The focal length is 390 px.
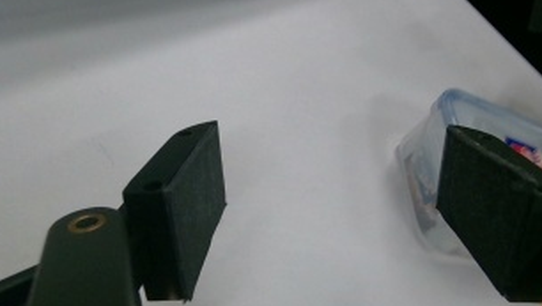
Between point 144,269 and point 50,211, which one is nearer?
point 144,269

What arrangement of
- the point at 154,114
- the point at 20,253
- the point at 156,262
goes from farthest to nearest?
the point at 154,114, the point at 20,253, the point at 156,262

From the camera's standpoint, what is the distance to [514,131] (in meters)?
0.223

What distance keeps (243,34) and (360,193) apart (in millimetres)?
124

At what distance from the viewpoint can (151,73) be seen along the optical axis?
0.660ft

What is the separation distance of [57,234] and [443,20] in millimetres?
427

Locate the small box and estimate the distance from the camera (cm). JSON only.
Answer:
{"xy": [424, 165], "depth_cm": 21.4}

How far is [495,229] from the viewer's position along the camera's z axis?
8.1cm

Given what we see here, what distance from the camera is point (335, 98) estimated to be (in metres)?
0.250

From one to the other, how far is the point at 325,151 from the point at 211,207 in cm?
13.1

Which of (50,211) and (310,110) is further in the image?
(310,110)

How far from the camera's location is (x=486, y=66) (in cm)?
38.3

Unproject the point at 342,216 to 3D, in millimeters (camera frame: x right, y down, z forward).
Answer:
(38, 34, 200)

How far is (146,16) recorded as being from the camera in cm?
22.1

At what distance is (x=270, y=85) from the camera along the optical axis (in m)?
0.232

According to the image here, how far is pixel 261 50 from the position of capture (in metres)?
0.246

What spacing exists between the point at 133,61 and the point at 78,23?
3.1 cm

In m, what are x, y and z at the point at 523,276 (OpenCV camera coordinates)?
(0.053, 0.026, 0.076)
